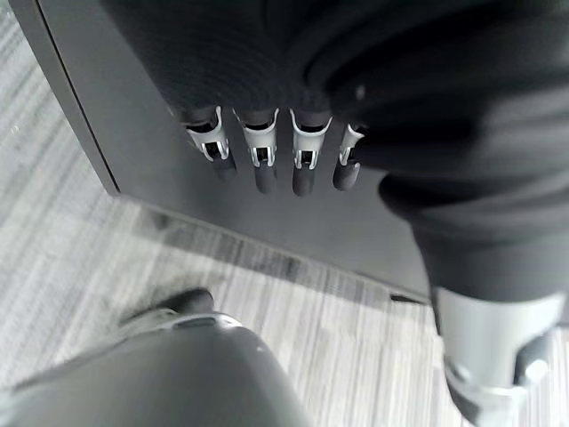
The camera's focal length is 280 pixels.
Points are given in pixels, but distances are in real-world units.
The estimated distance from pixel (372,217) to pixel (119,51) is 9.6 inches.
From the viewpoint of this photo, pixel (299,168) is 6.4 inches away.
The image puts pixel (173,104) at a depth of 3.2 inches.
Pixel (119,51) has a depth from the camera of 7.2 inches.
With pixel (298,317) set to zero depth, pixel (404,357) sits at 4.1 inches.
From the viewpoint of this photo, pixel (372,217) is 11.0 inches away.
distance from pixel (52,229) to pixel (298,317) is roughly 21.4 inches
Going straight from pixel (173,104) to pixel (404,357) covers 34.7 inches.
